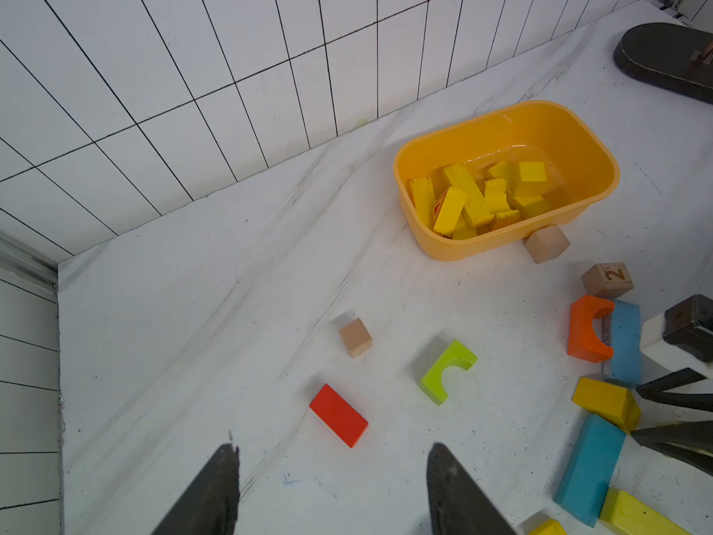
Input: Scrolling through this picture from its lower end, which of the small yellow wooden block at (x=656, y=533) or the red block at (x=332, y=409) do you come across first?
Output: The small yellow wooden block.
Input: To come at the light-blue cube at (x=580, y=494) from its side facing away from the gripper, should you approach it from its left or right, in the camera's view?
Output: Right.
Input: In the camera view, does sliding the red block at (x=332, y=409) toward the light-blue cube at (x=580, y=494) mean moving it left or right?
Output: Right.
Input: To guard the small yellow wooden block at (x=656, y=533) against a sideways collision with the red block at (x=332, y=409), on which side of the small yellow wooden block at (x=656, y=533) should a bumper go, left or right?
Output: Left.
